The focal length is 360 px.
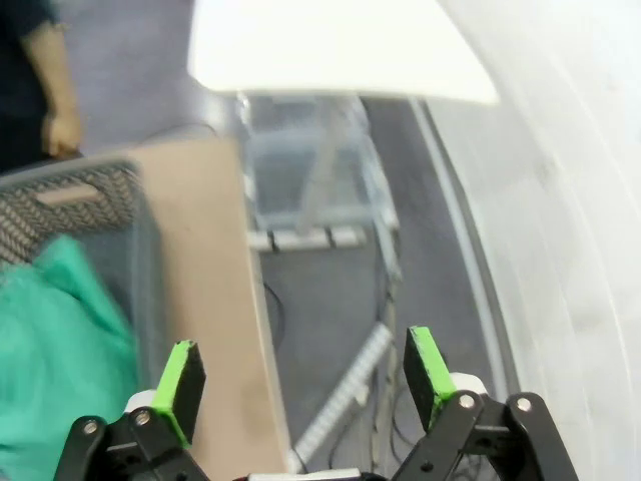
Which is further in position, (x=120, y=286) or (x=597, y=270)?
(x=597, y=270)

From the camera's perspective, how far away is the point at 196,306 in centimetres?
40.4

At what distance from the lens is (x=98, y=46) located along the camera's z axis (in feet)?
5.597

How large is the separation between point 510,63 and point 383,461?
1.561 metres

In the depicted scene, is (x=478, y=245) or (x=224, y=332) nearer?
(x=224, y=332)

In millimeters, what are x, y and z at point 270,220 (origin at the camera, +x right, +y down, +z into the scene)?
(-183, -109, 1344)

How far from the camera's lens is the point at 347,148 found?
5.190 feet

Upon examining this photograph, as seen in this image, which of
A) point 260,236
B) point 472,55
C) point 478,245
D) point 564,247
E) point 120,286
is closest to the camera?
point 120,286

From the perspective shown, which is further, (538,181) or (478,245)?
(478,245)

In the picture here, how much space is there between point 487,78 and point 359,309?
37.31 inches

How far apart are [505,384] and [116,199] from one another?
150.5 centimetres

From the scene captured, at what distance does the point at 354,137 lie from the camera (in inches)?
59.59

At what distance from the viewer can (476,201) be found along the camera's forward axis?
1.524m

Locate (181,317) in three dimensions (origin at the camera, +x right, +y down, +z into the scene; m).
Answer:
(-0.160, 0.077, 0.396)

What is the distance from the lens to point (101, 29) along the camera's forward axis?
1.769 meters

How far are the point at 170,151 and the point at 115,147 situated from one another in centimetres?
129.4

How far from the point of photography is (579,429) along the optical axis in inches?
36.08

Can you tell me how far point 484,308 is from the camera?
1443 millimetres

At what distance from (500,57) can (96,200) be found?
4.738 feet

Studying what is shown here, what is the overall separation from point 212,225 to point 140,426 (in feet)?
1.241

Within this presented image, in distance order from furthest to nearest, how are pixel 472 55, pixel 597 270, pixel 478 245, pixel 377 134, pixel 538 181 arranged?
1. pixel 377 134
2. pixel 478 245
3. pixel 538 181
4. pixel 597 270
5. pixel 472 55

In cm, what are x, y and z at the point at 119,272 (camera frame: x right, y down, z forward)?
(-24.4, 2.7, 39.8)

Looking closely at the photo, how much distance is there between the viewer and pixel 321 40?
617 millimetres
